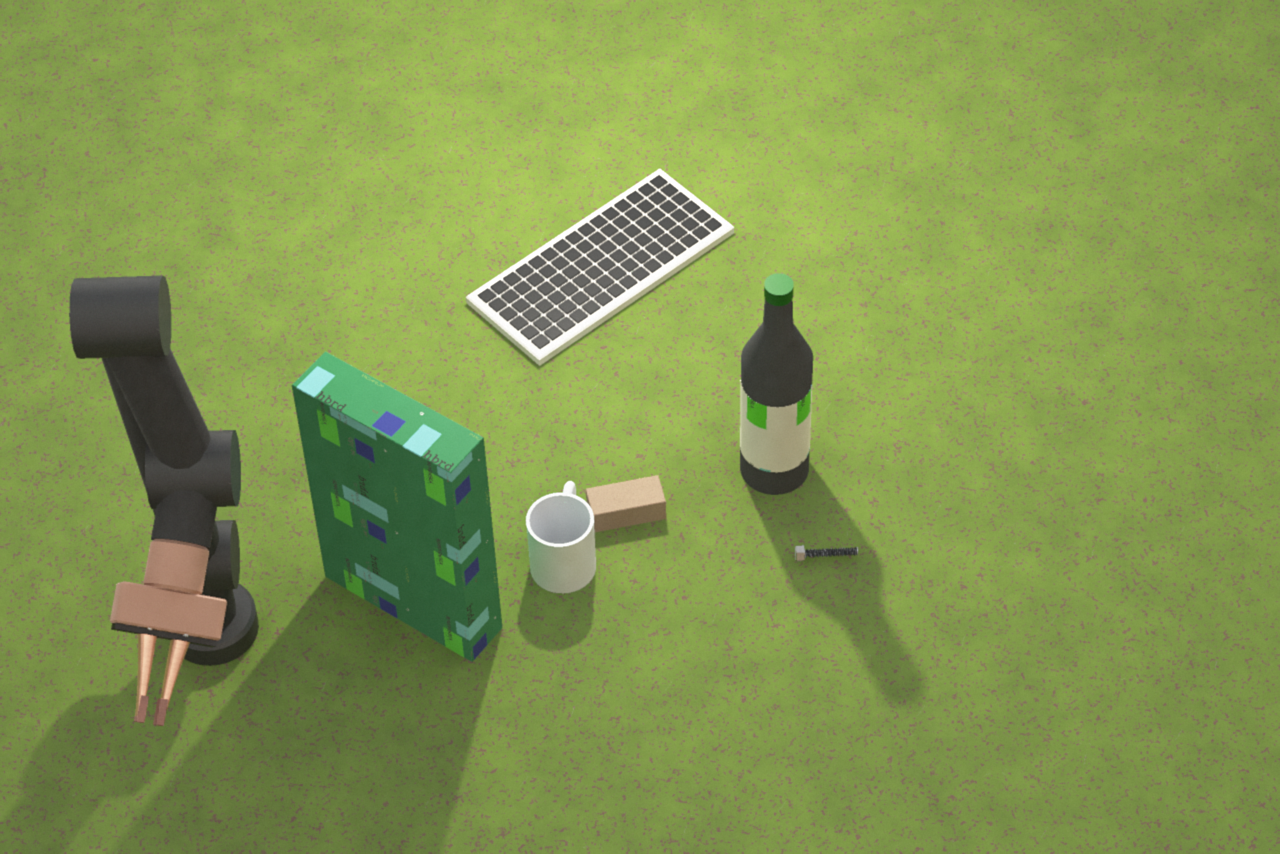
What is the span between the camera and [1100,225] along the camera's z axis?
3.421 meters

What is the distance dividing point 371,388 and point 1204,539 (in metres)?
0.922

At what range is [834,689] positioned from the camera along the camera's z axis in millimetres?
3015

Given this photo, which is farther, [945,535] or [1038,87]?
[1038,87]

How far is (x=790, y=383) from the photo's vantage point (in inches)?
119.48

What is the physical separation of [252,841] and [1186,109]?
146.2cm

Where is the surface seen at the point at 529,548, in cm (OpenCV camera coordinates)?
(-11.7, 12.8, 307.8)

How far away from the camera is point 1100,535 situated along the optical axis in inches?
123.38

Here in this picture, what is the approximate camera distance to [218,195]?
3.481 m

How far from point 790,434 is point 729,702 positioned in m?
0.300

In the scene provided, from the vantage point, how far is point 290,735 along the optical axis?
9.820 ft

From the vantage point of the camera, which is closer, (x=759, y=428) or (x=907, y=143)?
(x=759, y=428)

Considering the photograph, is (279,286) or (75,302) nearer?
(75,302)

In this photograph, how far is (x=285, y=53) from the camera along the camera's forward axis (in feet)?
11.922

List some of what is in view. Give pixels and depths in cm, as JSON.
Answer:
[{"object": "bolt", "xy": [823, 552], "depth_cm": 311.4}, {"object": "bottle", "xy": [776, 396], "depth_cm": 304.8}]

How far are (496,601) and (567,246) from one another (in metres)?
0.540

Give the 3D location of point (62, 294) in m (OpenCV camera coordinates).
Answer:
(-0.671, -0.154, 3.385)

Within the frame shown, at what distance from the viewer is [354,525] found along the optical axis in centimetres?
299.6
